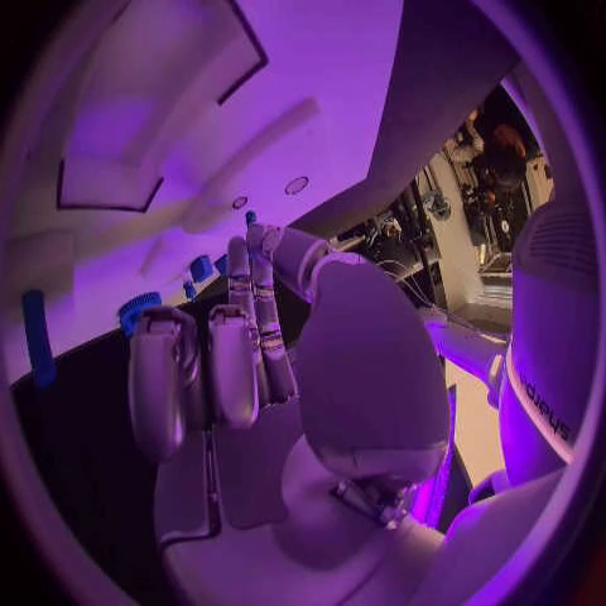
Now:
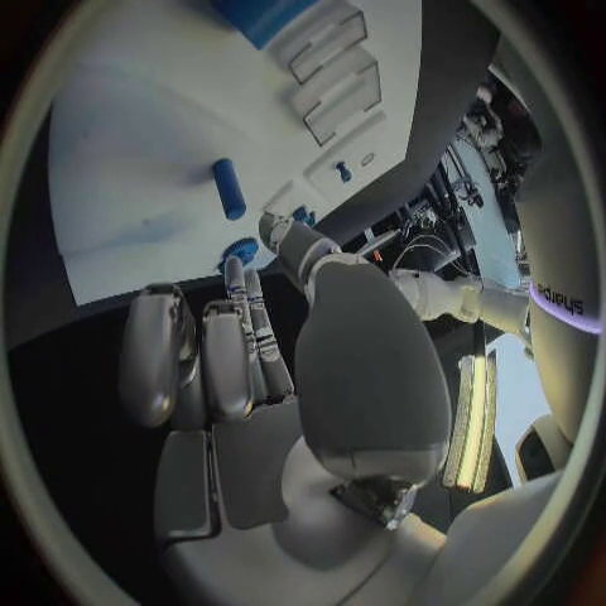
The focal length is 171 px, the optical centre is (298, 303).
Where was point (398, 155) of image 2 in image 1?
[359, 174]
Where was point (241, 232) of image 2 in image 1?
[130, 295]
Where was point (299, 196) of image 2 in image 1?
[190, 247]
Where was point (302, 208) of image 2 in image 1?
[201, 259]
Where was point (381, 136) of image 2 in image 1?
[319, 146]
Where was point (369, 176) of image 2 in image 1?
[310, 200]
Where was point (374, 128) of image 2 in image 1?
[297, 132]
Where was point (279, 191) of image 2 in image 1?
[151, 253]
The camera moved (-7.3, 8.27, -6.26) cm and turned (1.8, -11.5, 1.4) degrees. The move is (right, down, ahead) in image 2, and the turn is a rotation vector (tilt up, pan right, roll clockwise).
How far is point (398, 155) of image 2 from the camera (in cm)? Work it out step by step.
In image 1: (359, 174)
Lens distortion: too large to triangulate
Estimated depth ≈ 22.3 cm
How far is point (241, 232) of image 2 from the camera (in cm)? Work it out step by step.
In image 1: (130, 295)
Lens distortion: too large to triangulate
Estimated depth ≈ 22.9 cm
